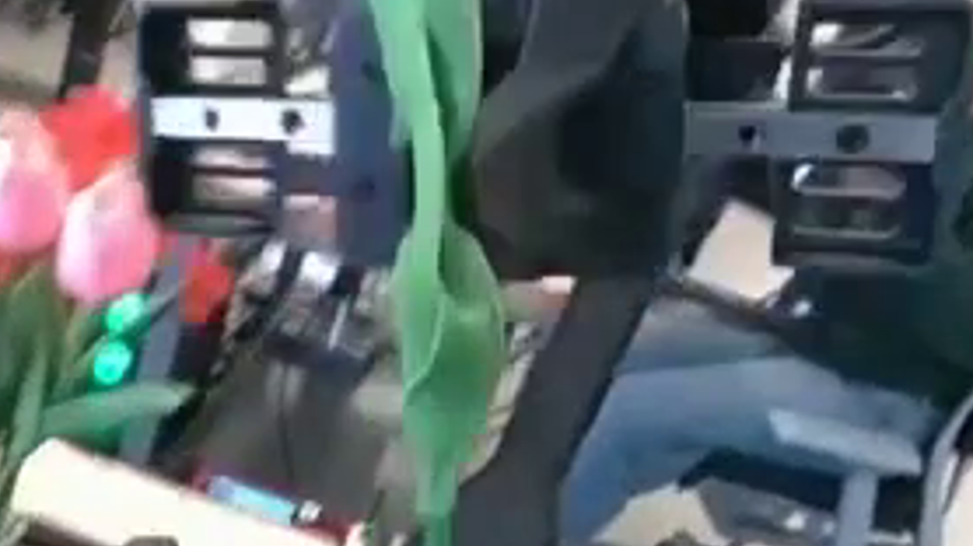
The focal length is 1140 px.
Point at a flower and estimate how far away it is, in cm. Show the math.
Location: (113, 239)
Edges: (84, 194), (123, 291)
Span in pixels = √((123 - 84)² + (291 - 194)²) = 105 px
Actual span ≈ 3.6 cm
Depth = focal length · actual span / span in pixels = 1140 · 3.6 / 105 = 39.1 cm
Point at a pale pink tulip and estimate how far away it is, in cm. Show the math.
Location: (12, 176)
Edges: (15, 113), (15, 253)
Span in pixels = 253 - 113 = 140 px
Actual span ≈ 4.8 cm
Depth = focal length · actual span / span in pixels = 1140 · 4.8 / 140 = 39.1 cm
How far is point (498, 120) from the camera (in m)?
0.193
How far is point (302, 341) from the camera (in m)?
2.501
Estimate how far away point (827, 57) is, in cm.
23.1
